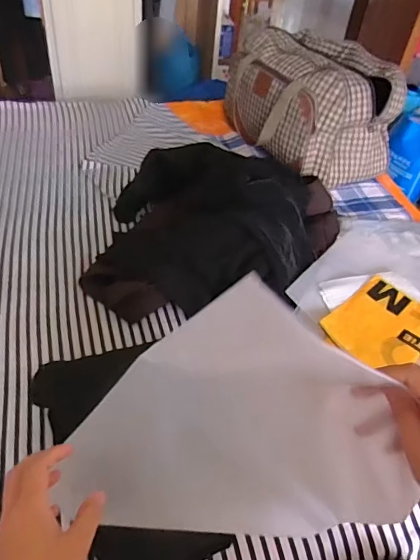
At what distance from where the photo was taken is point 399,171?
6.740 ft

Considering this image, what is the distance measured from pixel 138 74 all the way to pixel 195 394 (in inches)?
74.71

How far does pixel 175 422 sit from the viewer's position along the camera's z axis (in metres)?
0.502

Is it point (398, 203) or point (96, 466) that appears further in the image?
point (398, 203)

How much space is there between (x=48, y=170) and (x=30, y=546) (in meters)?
1.101

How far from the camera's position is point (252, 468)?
0.498 m

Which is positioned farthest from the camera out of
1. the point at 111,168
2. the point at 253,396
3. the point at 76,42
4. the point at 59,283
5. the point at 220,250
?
the point at 76,42

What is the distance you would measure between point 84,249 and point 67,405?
422 mm

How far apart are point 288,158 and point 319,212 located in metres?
0.269

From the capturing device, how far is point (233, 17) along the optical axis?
2.246 meters

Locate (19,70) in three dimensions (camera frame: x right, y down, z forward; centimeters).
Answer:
(-88.3, -97.1, 211.4)

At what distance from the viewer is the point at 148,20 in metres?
1.904

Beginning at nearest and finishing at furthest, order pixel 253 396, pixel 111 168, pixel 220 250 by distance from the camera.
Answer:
pixel 253 396
pixel 220 250
pixel 111 168

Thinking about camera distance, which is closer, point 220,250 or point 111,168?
point 220,250

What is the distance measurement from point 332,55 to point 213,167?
596 mm

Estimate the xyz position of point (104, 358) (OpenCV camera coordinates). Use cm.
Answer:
(-19.6, 14.7, 83.2)

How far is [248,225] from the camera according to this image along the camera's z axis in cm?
92.3

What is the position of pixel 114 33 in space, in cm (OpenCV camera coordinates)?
(-40.0, -102.8, 192.0)

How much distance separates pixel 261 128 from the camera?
1.324 metres

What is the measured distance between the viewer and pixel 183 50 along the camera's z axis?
6.731 ft

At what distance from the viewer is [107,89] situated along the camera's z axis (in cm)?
207.0

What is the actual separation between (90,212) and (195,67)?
1425 mm

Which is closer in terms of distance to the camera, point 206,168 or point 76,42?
point 206,168
